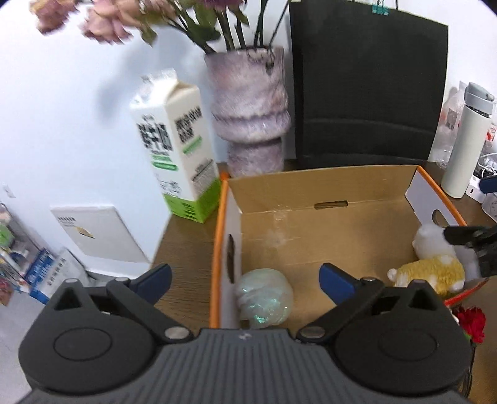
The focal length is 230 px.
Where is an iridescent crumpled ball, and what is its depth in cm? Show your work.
Position in the image: (264, 298)
Endpoints: (237, 300), (293, 295)
Size in pixels = √((293 - 237)² + (300 - 295)²) = 56 px
Physical size ≈ 5.7 cm
Distance from the camera = focal length · physical size / size in pixels = 230 · 5.7 / 56 = 23.4 cm
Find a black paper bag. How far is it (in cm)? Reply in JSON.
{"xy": [367, 84], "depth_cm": 27.9}
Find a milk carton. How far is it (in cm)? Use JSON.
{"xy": [177, 146], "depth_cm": 27.4}
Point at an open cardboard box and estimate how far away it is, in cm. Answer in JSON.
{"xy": [326, 224], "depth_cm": 33.2}
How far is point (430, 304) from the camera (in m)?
0.062
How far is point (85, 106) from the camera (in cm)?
44.3
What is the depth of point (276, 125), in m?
0.340
